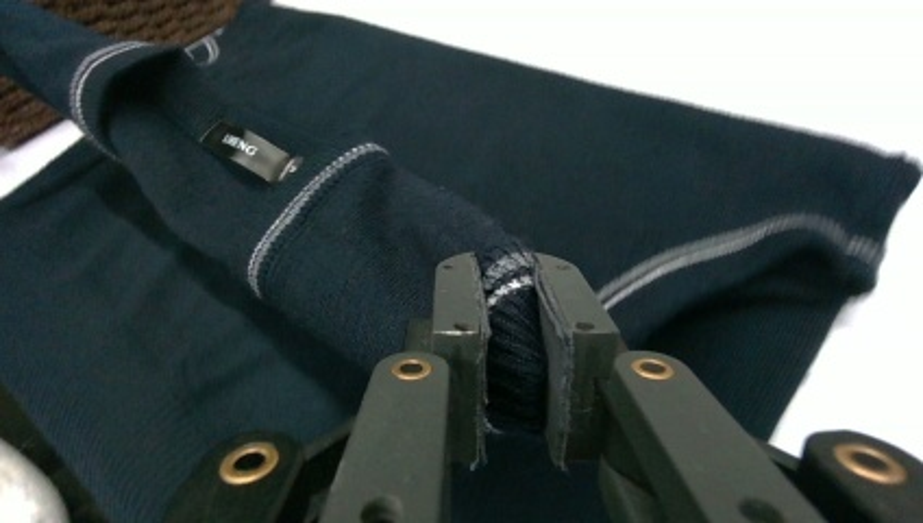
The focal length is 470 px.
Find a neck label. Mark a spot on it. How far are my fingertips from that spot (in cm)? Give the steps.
Where the fingertips would meet: pixel (498, 288), depth: about 11.2 cm
Neck label: pixel (253, 151), depth: about 21.1 cm
Forward = object depth - fingertip depth = 21.1 - 11.2 = 9.9 cm
Right of the fingertips: about -10.1 cm
Down from the fingertips: about -5.6 cm
Total distance = sqrt(forward^2 + right^2 + down^2) = sqrt(9.9^2 + (-10.1)^2 + (-5.6)^2) = 15.2 cm
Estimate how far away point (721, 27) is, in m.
0.317
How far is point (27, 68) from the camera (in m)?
0.242
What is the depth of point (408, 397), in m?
0.067
